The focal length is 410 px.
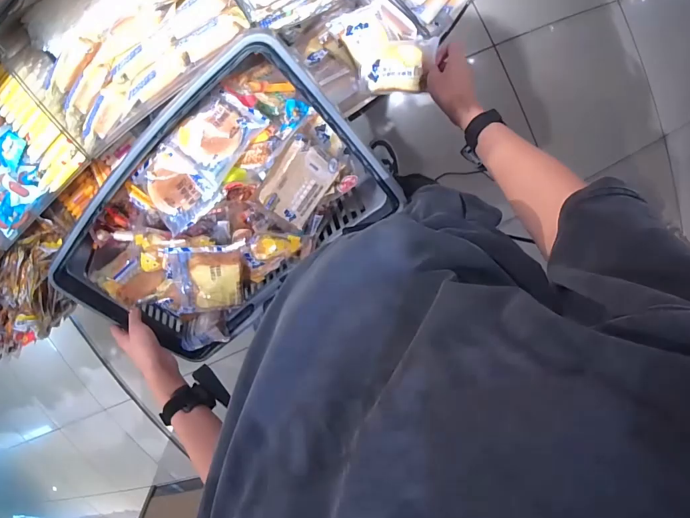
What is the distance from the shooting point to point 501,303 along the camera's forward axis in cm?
28.8

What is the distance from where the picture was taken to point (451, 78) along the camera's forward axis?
542mm

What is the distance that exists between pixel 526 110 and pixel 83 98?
1318mm

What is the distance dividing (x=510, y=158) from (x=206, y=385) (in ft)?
1.65

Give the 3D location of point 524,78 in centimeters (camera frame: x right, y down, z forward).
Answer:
(61.1, -62.7, 122.4)

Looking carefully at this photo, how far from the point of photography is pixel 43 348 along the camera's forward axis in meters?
1.59

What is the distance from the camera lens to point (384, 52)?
632 mm

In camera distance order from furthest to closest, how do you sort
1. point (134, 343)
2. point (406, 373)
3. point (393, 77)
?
point (393, 77) > point (134, 343) > point (406, 373)

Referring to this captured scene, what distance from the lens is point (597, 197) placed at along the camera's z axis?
11.53 inches

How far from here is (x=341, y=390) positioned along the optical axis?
283mm

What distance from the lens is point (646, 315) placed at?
0.543 ft

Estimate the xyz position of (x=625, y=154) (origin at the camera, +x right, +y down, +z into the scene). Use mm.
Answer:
(1068, -394, 1267)

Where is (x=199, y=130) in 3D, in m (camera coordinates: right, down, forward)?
(-0.194, -0.164, 0.497)

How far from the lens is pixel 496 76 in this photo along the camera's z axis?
1.26 meters

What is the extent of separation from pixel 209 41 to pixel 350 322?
0.39 meters

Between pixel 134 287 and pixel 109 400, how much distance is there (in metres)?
1.57

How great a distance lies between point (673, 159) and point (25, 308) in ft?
7.81

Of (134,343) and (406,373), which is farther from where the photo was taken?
(134,343)

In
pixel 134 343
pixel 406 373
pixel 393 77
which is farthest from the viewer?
pixel 393 77

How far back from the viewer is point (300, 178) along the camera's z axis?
56.6 centimetres

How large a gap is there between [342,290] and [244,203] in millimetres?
298

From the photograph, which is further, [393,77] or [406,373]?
[393,77]
